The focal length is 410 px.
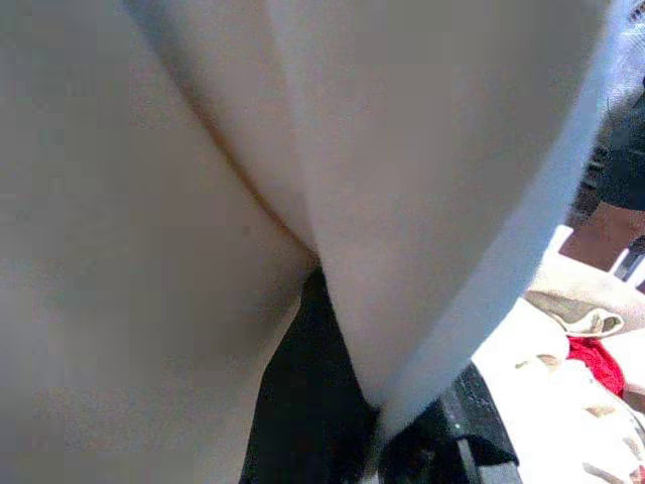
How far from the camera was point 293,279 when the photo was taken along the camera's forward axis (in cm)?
8.2

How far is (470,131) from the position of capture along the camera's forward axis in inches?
2.43

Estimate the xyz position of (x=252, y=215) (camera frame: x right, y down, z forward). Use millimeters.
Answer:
(-14, -5, 77)

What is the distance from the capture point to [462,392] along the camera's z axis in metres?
0.063

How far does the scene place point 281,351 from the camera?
65 mm

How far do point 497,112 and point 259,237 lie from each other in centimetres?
4.6

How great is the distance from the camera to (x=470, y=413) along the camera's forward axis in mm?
60

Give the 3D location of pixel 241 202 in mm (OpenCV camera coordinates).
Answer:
(-15, -7, 75)

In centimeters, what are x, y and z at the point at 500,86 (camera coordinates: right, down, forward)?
(2.5, -2.2, 5.8)

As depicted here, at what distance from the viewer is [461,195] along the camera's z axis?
0.209 feet

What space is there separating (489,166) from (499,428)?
0.039 m

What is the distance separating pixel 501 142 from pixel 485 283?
0.021 meters

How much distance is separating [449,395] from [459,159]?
3.6 cm

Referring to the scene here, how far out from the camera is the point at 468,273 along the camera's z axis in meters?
0.063

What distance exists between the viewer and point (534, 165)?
0.188ft

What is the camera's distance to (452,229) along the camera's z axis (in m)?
0.065
